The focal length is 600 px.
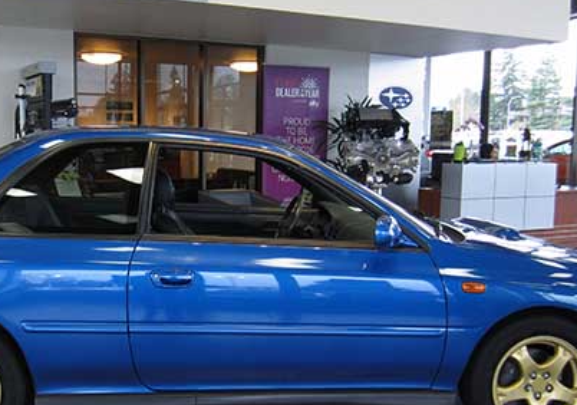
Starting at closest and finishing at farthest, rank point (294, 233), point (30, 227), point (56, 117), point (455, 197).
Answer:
point (30, 227), point (294, 233), point (56, 117), point (455, 197)

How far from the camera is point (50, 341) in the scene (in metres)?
2.48

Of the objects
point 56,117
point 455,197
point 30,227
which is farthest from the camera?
point 455,197

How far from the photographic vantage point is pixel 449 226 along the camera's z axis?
3.41 meters

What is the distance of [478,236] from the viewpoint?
3256 mm

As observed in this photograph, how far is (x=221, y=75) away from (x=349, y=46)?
1928mm

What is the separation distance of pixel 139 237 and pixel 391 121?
6.28 metres

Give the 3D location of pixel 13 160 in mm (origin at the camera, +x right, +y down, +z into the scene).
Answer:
(-1233, -188, 2590)

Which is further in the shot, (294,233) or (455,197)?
(455,197)

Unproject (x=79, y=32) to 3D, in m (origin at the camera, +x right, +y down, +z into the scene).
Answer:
(-2.50, -2.03, 6.89)

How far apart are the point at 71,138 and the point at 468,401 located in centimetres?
221

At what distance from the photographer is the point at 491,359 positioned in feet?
9.60

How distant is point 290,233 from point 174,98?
5238 millimetres

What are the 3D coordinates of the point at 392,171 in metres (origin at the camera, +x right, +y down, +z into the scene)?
(1.41, -0.44, 8.53)

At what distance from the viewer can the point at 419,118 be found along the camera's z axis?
10.2 metres

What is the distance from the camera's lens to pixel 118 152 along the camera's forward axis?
271 centimetres

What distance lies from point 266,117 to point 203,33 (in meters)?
1.57

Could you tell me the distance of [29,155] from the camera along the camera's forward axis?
2.61 metres

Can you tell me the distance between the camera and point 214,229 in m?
3.12

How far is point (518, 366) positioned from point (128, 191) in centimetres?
198

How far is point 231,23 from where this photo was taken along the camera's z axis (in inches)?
259

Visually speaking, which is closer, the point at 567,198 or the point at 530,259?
the point at 530,259
